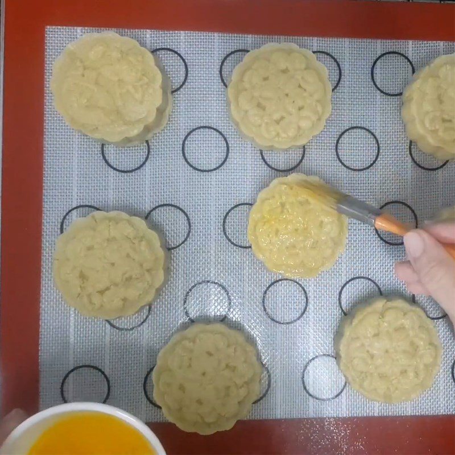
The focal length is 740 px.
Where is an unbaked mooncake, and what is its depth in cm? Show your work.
Pixel: (111, 89)
Edge pixels: (58, 57), (165, 123)
Size in pixels = sqrt((165 - 58)**2 + (123 - 57)**2) = 126 px
True size ~ 7.7 cm
Distance = focal length * true size / size in pixels = 740 * 7.7 / 126 = 45.2 cm
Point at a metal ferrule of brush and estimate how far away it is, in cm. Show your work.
Pixel: (358, 210)
Edge pixels: (338, 202), (376, 216)
Size in pixels = sqrt((376 - 338)**2 + (216 - 202)**2) = 40 px
True size ~ 2.4 cm
Distance = focal length * true size / size in pixels = 740 * 2.4 / 40 = 44.4 cm
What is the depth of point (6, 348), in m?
0.461
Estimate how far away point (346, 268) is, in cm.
47.8
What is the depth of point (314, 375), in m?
0.473
